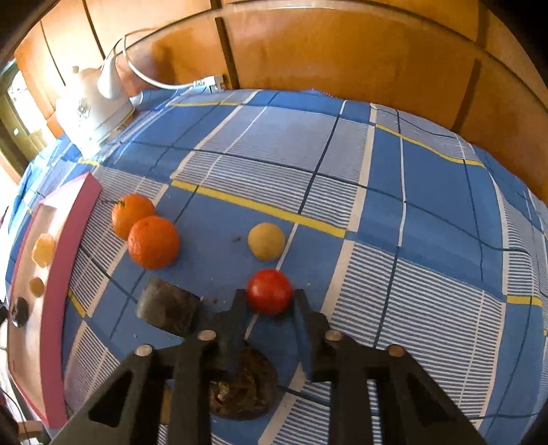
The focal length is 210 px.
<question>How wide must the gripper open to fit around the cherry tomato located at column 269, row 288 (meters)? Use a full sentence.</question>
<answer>From the image, the width of the cherry tomato located at column 269, row 288 is estimated at 0.025 meters.</answer>
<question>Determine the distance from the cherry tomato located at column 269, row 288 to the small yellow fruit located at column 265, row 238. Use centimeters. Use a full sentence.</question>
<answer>The cherry tomato located at column 269, row 288 and the small yellow fruit located at column 265, row 238 are 3.3 centimeters apart.</answer>
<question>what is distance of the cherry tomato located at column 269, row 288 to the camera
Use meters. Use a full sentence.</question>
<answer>The cherry tomato located at column 269, row 288 sits 0.111 meters from the camera.</answer>
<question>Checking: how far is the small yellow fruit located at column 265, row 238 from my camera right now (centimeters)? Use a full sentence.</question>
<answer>From where the picture was taken, the small yellow fruit located at column 265, row 238 is about 13.1 centimeters away.</answer>
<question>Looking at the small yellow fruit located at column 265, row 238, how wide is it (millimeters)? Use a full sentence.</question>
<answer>The width of the small yellow fruit located at column 265, row 238 is 23 millimeters.</answer>
